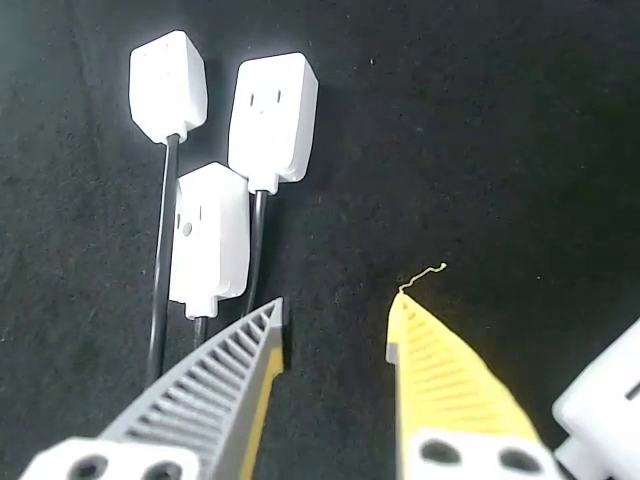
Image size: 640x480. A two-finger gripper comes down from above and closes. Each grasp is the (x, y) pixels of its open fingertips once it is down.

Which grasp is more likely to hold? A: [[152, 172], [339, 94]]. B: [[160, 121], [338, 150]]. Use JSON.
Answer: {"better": "A", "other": "finger_hits_object"}

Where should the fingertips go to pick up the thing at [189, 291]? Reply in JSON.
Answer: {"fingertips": [[161, 191], [347, 112]]}

